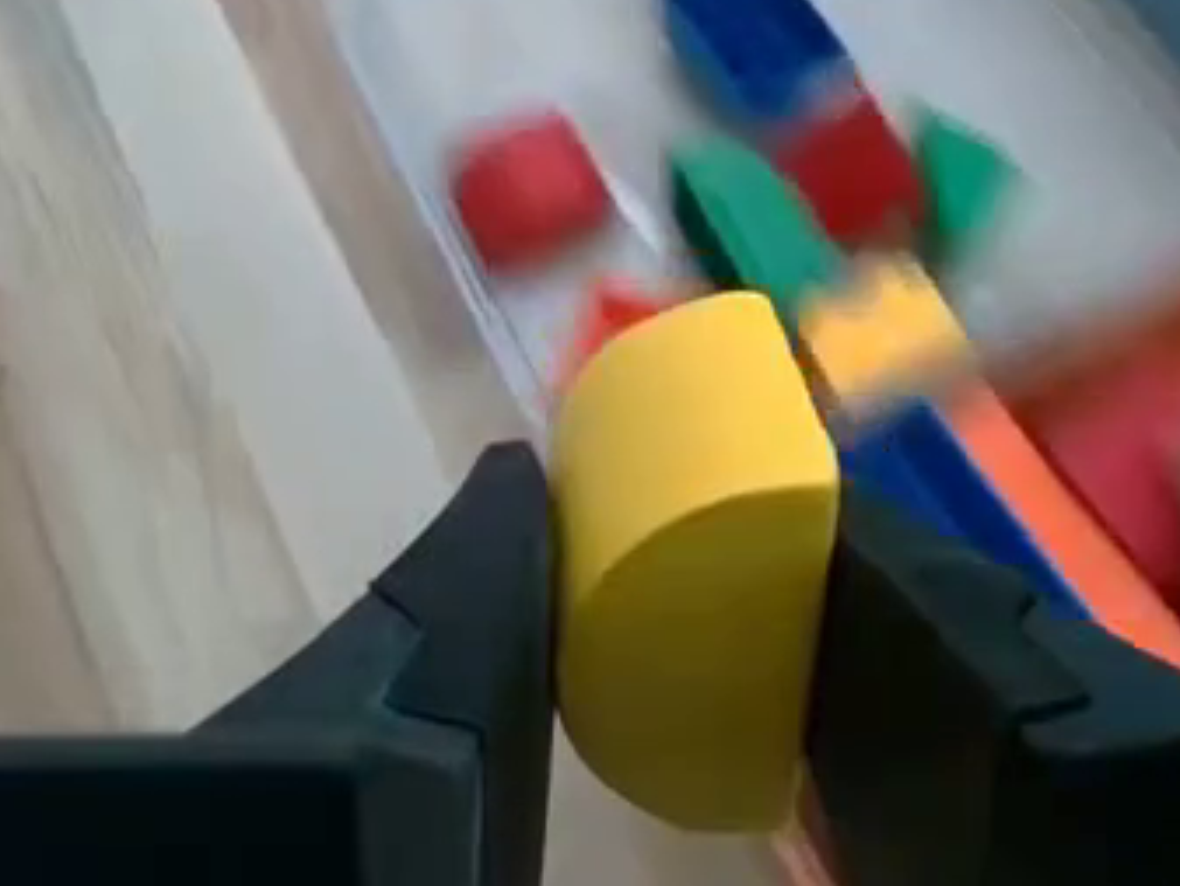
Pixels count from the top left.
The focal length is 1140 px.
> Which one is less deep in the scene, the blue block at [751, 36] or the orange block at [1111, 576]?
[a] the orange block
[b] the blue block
a
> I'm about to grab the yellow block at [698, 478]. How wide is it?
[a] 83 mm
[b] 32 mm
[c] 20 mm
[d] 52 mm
c
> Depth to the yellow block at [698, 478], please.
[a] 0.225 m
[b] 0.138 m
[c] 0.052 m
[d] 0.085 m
d
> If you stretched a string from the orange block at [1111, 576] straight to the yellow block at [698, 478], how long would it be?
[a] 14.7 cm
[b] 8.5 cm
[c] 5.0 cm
a
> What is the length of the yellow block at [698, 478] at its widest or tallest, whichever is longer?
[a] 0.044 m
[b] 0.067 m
a
